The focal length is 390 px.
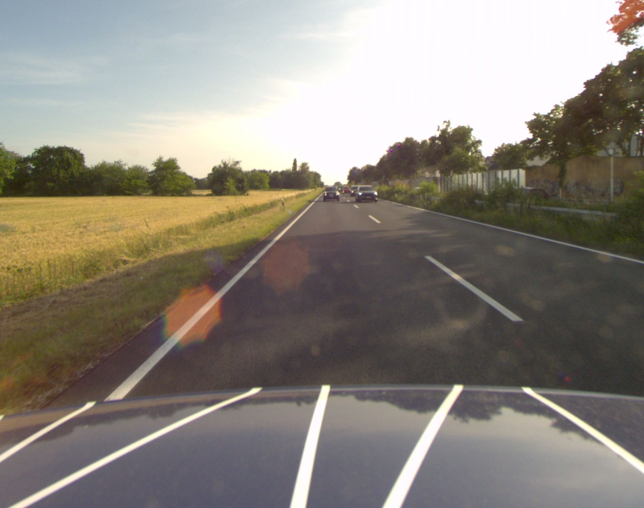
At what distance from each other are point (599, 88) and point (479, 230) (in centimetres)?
2428

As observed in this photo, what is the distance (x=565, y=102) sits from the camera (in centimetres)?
3746

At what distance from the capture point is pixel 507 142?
168 feet

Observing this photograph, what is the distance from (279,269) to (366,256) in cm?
230

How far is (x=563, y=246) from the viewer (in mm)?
10057

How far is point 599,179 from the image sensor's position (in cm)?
2743

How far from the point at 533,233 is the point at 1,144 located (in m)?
50.6

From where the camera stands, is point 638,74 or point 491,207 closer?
point 491,207

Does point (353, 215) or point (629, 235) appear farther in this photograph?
point (353, 215)

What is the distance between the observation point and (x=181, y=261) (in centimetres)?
985

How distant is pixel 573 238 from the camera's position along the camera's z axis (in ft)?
33.4

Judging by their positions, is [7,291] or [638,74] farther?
[638,74]

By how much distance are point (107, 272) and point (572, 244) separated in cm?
1299

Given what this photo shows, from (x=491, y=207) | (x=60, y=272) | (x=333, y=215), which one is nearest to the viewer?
(x=60, y=272)

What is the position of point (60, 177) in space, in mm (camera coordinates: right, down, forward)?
(-53334, -15887, 78952)

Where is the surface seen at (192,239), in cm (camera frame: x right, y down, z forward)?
(-606, -79, 1864)

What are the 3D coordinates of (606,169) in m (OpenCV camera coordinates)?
(20.02, -5.93, 26.68)

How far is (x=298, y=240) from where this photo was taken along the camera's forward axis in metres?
12.6

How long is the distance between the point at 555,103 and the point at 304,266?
42.3 m

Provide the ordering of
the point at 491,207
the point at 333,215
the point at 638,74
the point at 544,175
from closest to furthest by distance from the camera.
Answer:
the point at 491,207, the point at 333,215, the point at 638,74, the point at 544,175

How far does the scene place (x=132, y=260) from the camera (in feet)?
44.1

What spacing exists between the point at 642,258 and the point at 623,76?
26724 mm

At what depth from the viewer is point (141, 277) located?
8330 mm
